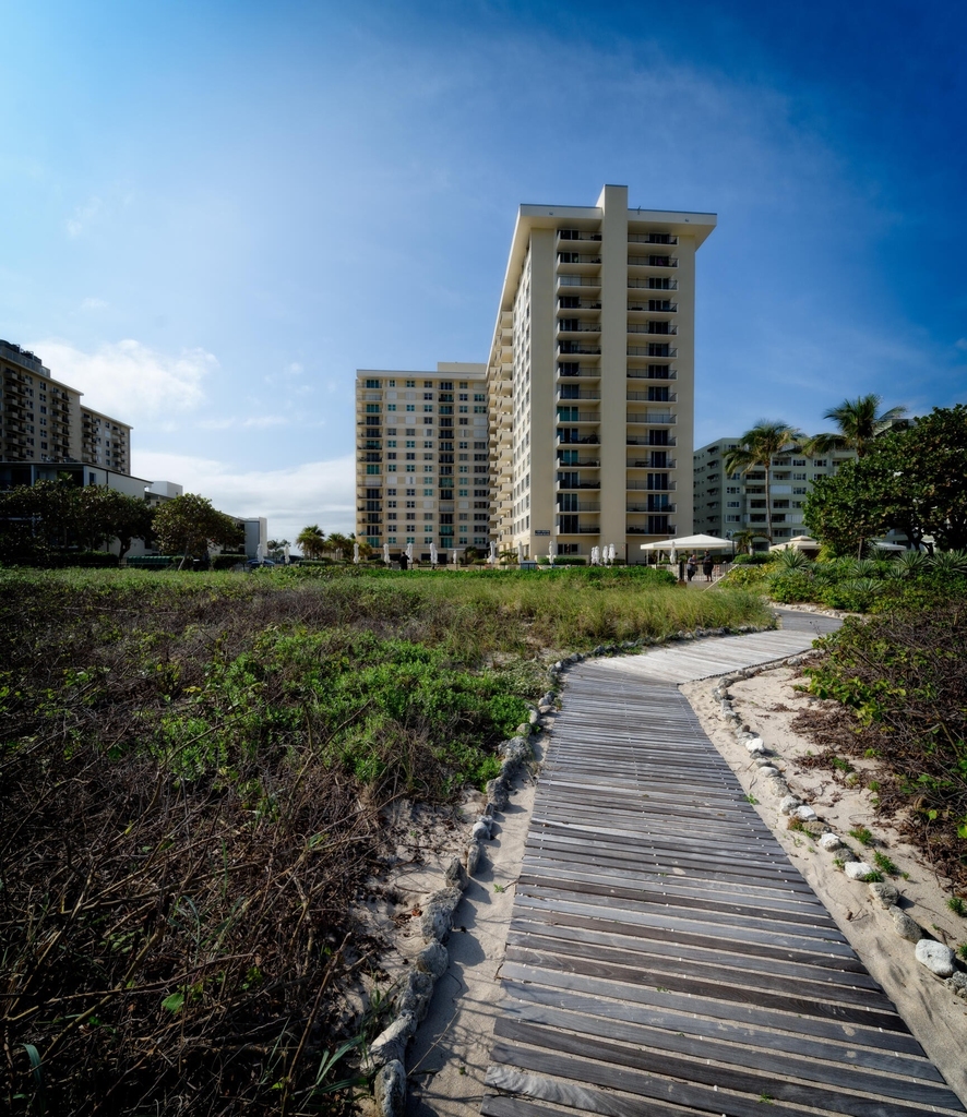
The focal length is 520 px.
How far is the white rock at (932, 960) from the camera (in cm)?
279.1
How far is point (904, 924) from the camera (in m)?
2.994
